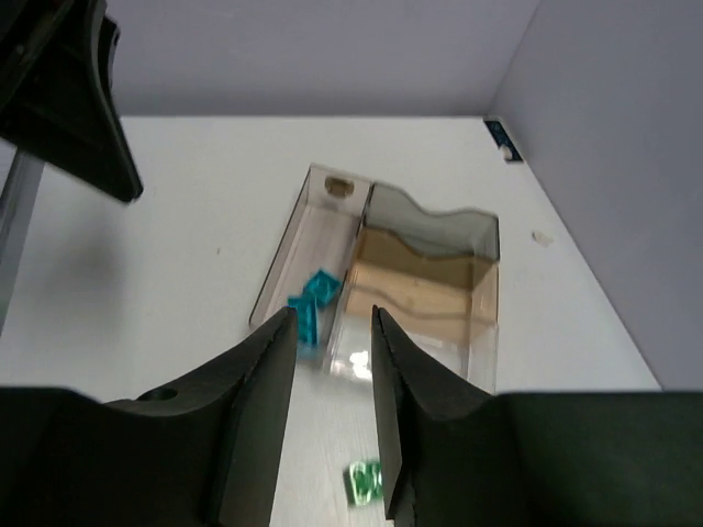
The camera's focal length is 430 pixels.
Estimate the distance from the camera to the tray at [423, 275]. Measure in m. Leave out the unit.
0.522

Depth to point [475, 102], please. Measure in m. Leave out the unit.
0.774

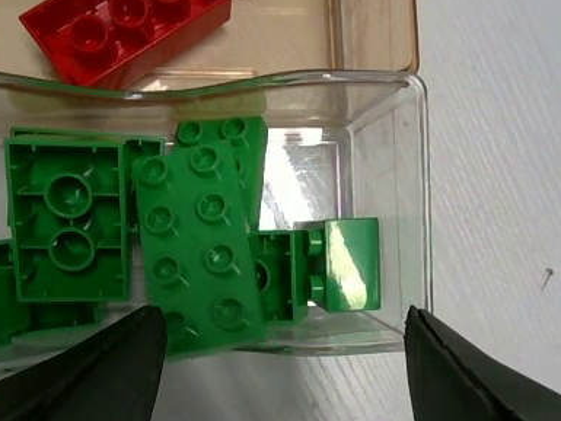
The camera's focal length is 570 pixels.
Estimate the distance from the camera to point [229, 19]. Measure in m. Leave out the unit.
0.231

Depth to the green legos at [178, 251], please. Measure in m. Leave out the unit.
0.175

